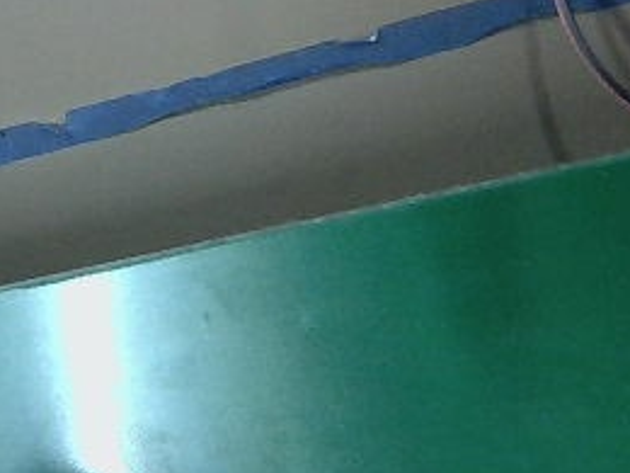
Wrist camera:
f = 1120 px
[request] Can you estimate how far pixel column 449, row 100 is from pixel column 49, row 175?
(A) 20.3 cm
(B) 11.3 cm
[reply] B
[request] Which of pixel column 345, row 323 and pixel column 449, row 100 is at the front, depth-wise?
(A) pixel column 345, row 323
(B) pixel column 449, row 100
[reply] A
[request] Can you tell how far pixel column 49, row 175 is from the camera?
(A) 31.0 cm
(B) 47.9 cm
[reply] A
[request] Based on this photo, what's the distance between pixel column 420, row 243 and pixel column 628, row 185?
(A) 2.2 cm
(B) 0.7 cm
(C) 3.8 cm
(D) 1.2 cm
[reply] C
[request] What's the spatial distance between pixel column 76, row 323 and pixel column 345, row 323?
(A) 5.7 cm
(B) 2.6 cm
(C) 1.2 cm
(D) 12.6 cm
[reply] A
[request] Estimate the camera's range to pixel column 577, row 1.
(A) 47.8 cm
(B) 26.9 cm
[reply] B
[request] Distance of pixel column 628, row 185 from the lens?
(A) 19.9 cm
(B) 9.8 cm
[reply] A
[request] I need to know if pixel column 76, row 323 is closer than 52 cm to the camera.
(A) Yes
(B) No
[reply] A
